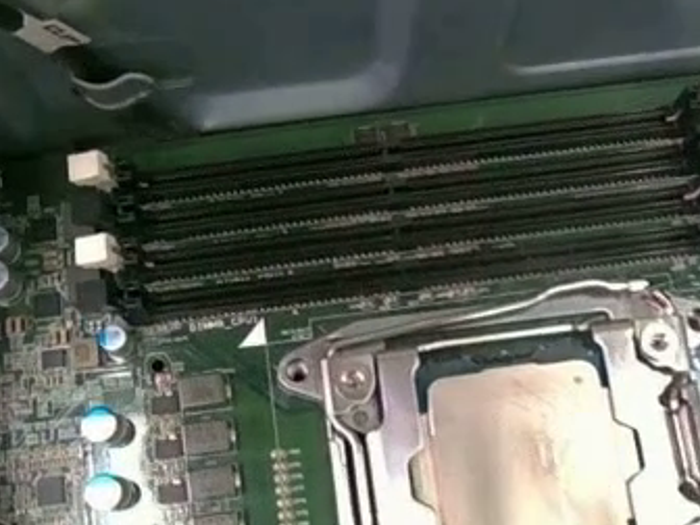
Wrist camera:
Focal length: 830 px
Pixel (573,61) is it farther from camera than the cpu cover near (673,451)?
yes
So how far away from us is pixel (455,459) in this picture? [centimetres]
about 18 cm
For this image, is pixel (501,273) less than 15 cm away from the camera?
no
What's the camera's distance to pixel (365,505)? [centimetres]
about 18 cm
What is the true 3D distance from the cpu cover near (673,451) to pixel (253,159)? [centimetres]
about 12 cm
